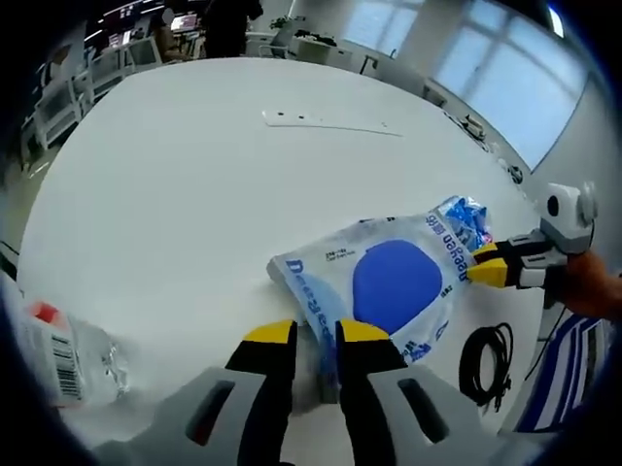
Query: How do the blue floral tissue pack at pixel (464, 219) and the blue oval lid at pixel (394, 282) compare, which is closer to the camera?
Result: blue oval lid
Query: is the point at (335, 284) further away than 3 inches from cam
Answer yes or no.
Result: Yes
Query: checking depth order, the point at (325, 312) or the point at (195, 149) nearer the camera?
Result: point at (325, 312)
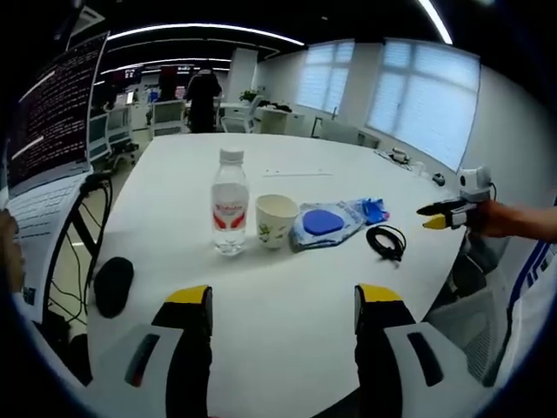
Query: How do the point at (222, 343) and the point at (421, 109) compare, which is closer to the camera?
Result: point at (222, 343)
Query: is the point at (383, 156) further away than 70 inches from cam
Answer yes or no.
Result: No
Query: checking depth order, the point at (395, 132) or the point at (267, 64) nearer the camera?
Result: point at (395, 132)
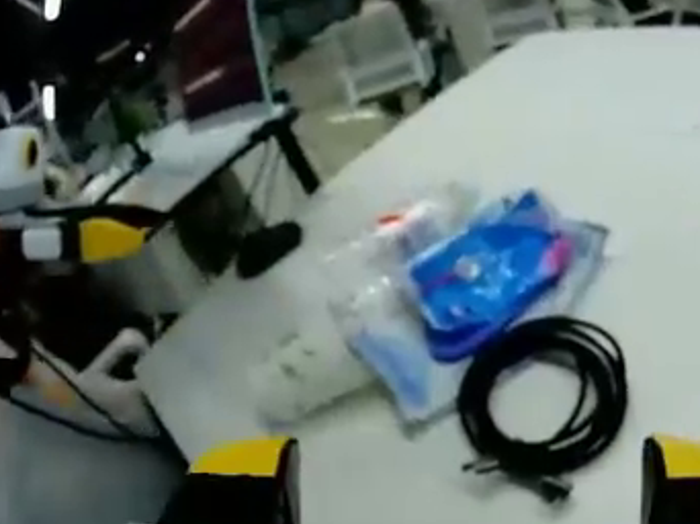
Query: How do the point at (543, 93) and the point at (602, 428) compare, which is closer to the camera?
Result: point at (602, 428)
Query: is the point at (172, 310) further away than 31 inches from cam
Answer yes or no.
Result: Yes
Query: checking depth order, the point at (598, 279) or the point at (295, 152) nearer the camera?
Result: point at (598, 279)
